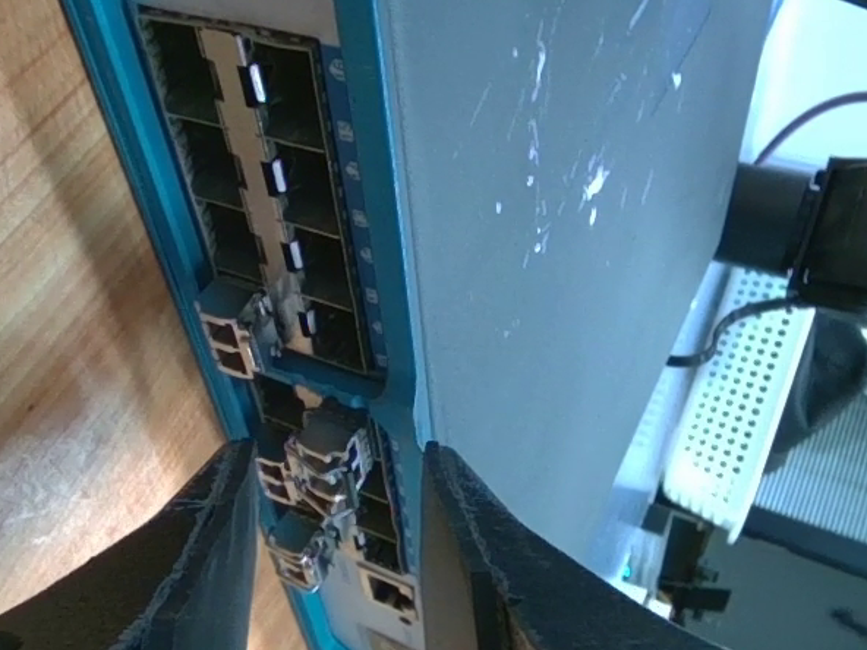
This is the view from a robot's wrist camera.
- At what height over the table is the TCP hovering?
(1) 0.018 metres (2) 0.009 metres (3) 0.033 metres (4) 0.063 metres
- 3
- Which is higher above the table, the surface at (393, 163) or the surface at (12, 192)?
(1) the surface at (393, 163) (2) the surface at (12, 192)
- 1
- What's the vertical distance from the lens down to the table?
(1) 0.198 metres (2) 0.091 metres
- 2
